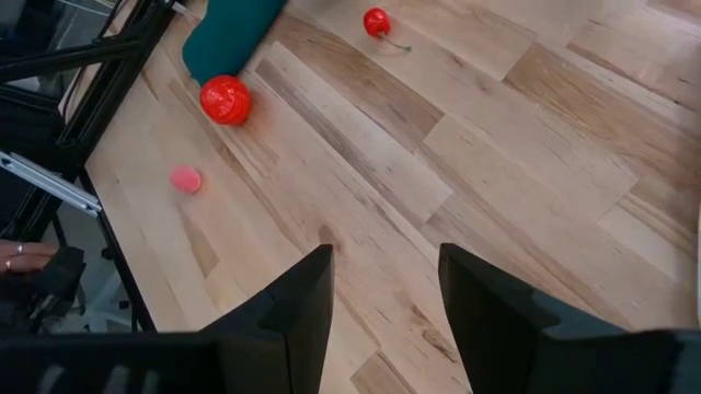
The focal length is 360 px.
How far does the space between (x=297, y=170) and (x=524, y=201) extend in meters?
0.21

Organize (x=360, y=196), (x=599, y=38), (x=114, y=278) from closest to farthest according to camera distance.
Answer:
(x=599, y=38), (x=360, y=196), (x=114, y=278)

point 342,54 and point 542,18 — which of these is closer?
point 542,18

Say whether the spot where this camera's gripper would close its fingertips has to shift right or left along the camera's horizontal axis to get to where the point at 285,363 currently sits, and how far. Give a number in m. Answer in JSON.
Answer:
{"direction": "left", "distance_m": 0.022}

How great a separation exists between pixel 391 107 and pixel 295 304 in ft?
0.88

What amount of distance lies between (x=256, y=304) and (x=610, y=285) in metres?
0.23

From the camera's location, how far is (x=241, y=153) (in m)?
0.40

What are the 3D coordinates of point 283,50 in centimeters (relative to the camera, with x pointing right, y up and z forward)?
(-8.3, 16.3, 39.5)

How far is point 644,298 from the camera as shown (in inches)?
8.27

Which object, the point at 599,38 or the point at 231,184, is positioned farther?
the point at 231,184

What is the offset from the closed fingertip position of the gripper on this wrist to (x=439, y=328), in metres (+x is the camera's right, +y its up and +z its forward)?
(0.051, -0.080, 0.155)

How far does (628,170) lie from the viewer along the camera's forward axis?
22.3 cm

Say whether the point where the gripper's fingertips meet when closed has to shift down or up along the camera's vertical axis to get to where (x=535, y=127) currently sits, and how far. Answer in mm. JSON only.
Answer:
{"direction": "up", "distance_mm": 69}

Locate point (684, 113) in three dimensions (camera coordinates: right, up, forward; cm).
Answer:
(19.9, 5.1, 21.4)

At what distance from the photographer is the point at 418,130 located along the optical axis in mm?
297

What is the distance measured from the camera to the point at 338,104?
34.4cm

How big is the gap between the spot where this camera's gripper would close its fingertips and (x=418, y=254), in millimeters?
178

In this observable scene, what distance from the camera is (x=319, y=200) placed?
33.9cm

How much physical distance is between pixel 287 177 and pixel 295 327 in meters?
0.31

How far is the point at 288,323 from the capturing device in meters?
0.06

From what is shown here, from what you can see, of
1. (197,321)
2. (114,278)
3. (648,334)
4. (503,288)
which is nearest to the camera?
(648,334)

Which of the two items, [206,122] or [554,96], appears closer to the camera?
[554,96]

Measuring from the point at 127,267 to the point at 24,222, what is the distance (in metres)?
0.32

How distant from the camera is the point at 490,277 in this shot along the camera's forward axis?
3.14 inches

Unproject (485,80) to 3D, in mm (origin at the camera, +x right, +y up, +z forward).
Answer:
(100, 91, 275)

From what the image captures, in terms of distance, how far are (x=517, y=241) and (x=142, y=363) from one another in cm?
25.1

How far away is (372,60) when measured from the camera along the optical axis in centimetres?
33.0
